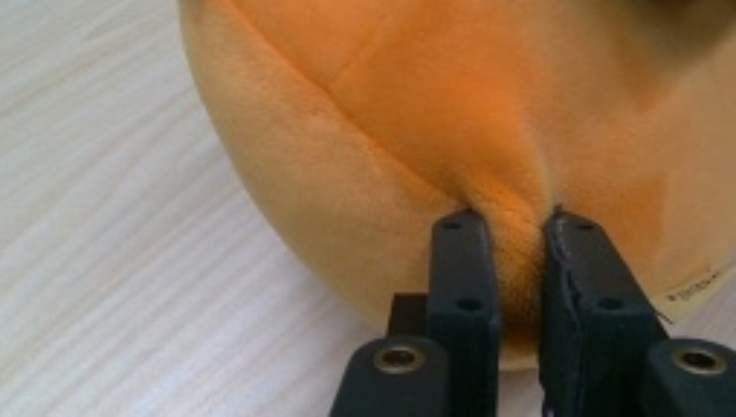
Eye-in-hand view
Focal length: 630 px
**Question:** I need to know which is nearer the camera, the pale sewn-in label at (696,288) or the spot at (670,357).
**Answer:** the spot at (670,357)

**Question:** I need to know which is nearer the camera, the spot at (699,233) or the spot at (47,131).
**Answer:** the spot at (699,233)

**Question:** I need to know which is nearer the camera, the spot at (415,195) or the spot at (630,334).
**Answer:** the spot at (630,334)

